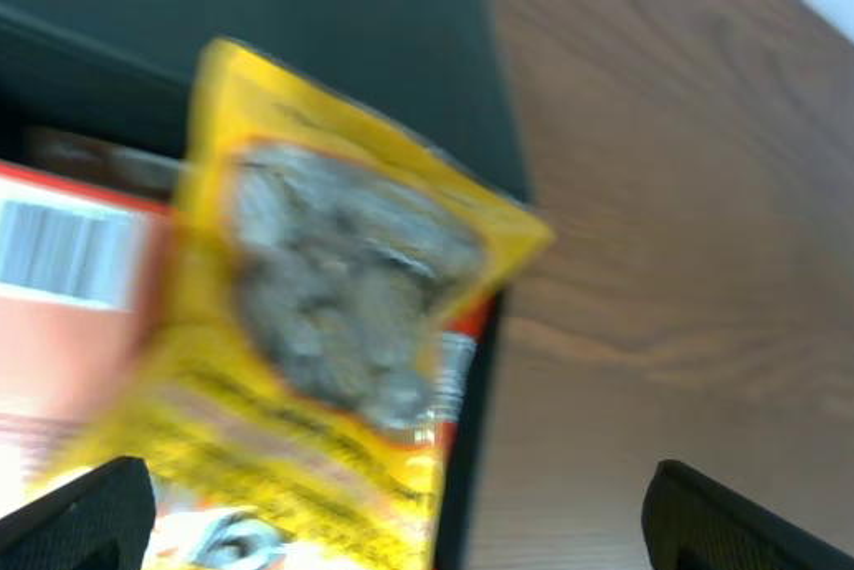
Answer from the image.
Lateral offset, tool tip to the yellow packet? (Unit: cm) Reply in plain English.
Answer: It's 1.4 centimeters to the left.
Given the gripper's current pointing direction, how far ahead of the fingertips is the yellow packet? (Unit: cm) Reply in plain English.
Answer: Looks like 8.7 centimeters.
